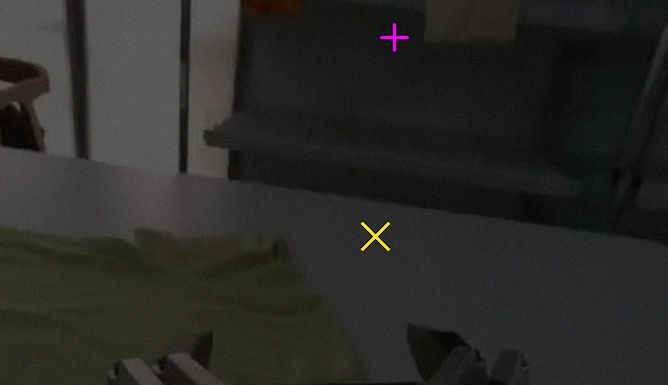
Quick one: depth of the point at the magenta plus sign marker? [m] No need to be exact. 1.49
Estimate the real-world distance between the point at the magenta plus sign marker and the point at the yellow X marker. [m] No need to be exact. 1.05
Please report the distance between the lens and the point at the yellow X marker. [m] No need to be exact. 0.57
